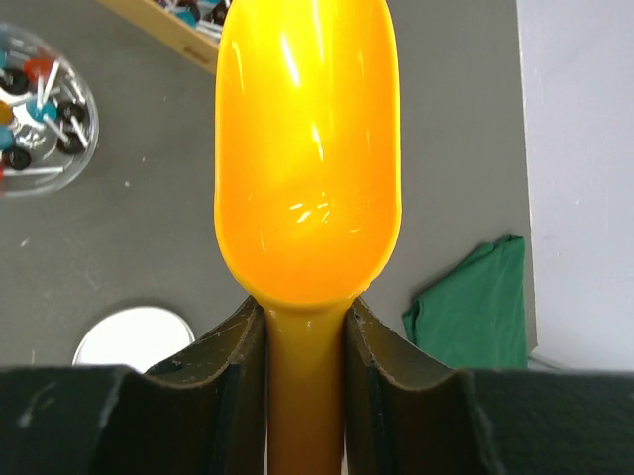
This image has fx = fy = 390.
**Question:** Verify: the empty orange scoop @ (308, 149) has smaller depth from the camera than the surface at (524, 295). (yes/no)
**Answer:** yes

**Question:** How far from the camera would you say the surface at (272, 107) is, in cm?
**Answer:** 11.1

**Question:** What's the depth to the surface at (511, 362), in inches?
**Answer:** 23.5

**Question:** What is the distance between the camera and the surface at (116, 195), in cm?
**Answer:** 26.9

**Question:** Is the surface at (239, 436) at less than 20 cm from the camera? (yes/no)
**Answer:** yes

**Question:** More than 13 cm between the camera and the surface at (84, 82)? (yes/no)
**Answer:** yes

